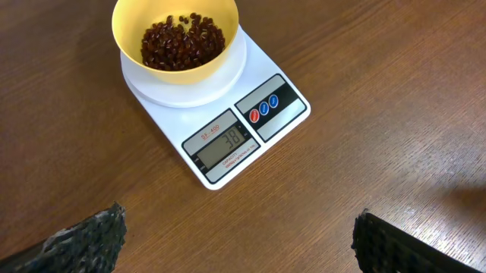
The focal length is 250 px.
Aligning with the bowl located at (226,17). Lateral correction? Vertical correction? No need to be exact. Left 1 inch; up 3 inches
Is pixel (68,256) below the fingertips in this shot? Yes
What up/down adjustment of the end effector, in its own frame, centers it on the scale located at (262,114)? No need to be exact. Down 1 inch
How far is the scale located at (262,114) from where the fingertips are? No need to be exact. 8 inches
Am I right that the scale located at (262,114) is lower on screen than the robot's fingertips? No
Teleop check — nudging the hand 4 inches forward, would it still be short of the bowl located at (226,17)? Yes
